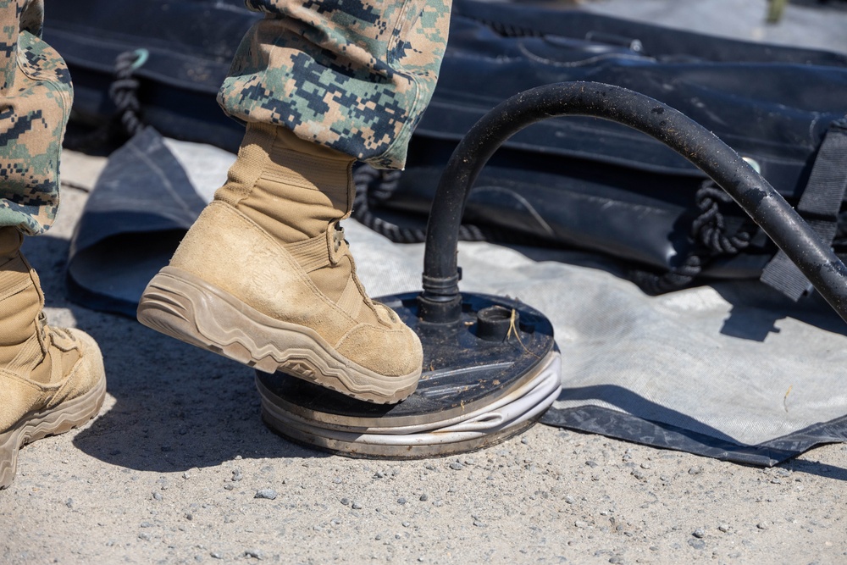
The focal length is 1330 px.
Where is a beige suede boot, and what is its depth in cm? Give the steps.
Position in the image: (283, 276)
Opposite edges: (219, 190), (374, 401)
Apparent span = √((374 - 219)² + (401 - 190)²) = 262 px
Real span ≈ 25.6 cm
Distance = focal length · real span / apparent span = 1330 · 25.6 / 262 = 130.0 cm
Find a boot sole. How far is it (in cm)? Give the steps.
Position in the image: (257, 338)
Opposite edges: (146, 292), (405, 396)
Apparent span = √((405 - 146)² + (396 - 292)²) = 279 px
Real span ≈ 26.8 cm
Distance = focal length · real span / apparent span = 1330 · 26.8 / 279 = 127.8 cm
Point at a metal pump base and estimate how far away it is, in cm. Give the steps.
Position in the image: (449, 392)
Opposite edges: (274, 430), (558, 354)
Apparent span = √((558 - 274)² + (430 - 354)²) = 294 px
Real span ≈ 32.5 cm
Distance = focal length · real span / apparent span = 1330 · 32.5 / 294 = 147.0 cm
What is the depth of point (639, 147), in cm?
188.6
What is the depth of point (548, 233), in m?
1.982
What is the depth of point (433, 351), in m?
1.521
